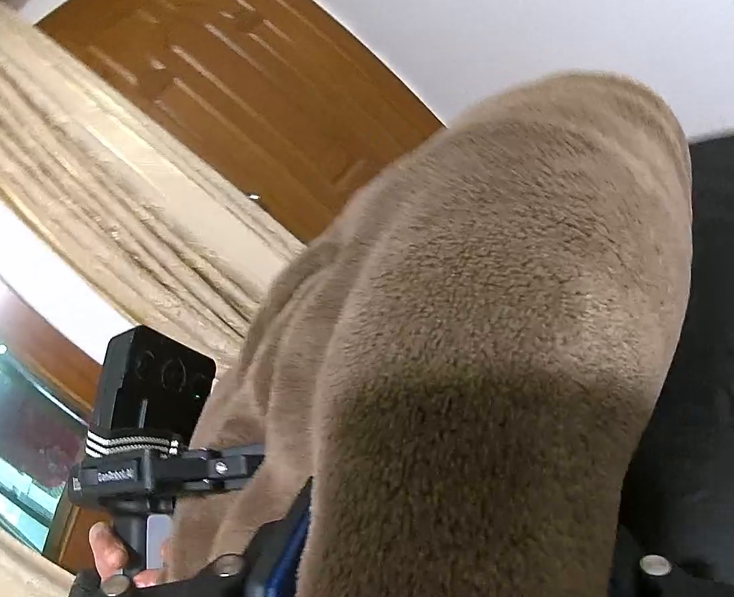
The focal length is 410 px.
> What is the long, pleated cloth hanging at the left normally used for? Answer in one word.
Covering
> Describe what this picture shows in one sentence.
A tilted indoor view shows a fuzzy brown fabric filling much of the frame, with a hand holding a black device at the lower left and a curtain and brown wooden panelling behind.
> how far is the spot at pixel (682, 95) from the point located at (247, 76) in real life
~1393 mm
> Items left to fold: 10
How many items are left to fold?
There are 10 items left to fold.
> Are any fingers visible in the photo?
Yes, some fingers can be seen near the bottom left.
